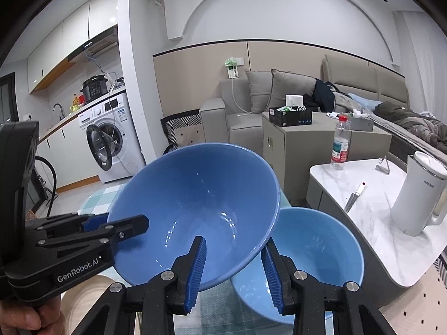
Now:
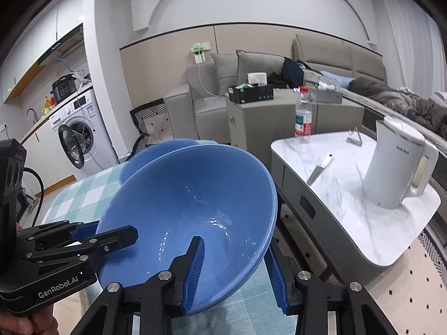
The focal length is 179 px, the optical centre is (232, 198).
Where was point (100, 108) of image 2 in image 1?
[132, 113]
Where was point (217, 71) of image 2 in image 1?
[251, 88]
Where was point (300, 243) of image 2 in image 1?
hidden
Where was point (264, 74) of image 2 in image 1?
[301, 97]
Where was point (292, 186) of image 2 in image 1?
[329, 210]
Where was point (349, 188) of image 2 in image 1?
[380, 216]
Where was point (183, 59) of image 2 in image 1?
[216, 72]
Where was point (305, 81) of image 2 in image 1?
[336, 104]
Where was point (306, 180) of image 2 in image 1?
[343, 207]
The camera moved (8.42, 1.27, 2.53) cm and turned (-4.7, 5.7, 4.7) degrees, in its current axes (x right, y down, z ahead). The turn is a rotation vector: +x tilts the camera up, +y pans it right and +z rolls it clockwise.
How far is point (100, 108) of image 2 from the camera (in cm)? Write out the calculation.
In image 1: (132, 113)
Lens distortion: too large to triangulate
Depth by eye ≈ 108.3 cm
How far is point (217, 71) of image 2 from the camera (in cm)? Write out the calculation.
In image 1: (251, 88)
Lens distortion: too large to triangulate
Depth by eye ≈ 137.1 cm
